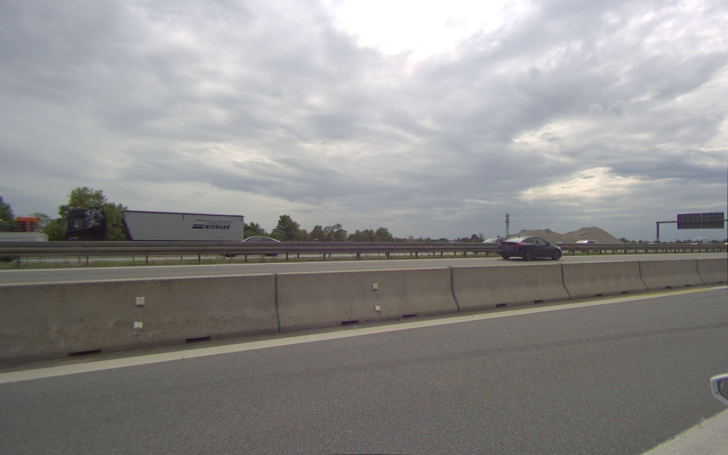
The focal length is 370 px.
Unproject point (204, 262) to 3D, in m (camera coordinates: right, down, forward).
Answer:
(-6.67, 1.28, 15.33)

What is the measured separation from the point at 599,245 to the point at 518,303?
29.4 meters

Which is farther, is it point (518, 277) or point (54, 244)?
point (54, 244)

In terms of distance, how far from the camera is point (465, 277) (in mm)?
7620

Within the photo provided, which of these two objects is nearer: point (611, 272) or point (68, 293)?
point (68, 293)

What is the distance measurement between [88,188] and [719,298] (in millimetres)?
72828

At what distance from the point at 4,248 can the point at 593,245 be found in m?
36.9

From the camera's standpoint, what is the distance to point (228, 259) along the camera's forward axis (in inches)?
673

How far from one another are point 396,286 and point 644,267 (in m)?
8.81

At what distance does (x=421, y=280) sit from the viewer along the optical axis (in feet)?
23.1

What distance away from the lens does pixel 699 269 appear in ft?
41.6

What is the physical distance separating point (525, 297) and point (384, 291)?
3.56m

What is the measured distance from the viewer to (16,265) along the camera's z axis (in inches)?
521

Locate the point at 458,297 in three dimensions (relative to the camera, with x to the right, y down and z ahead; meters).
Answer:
(1.80, 1.27, 7.32)

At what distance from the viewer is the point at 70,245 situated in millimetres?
14008

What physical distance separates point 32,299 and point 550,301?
28.8ft

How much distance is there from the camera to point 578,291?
913cm

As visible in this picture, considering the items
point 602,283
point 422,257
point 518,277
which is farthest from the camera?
point 422,257

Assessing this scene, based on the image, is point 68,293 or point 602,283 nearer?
point 68,293

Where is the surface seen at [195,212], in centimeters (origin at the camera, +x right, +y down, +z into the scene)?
(-1515, -151, 3292)

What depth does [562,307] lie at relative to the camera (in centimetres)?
758

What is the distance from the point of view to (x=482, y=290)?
7.75 meters

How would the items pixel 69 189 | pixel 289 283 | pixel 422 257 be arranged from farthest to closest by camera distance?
pixel 69 189, pixel 422 257, pixel 289 283
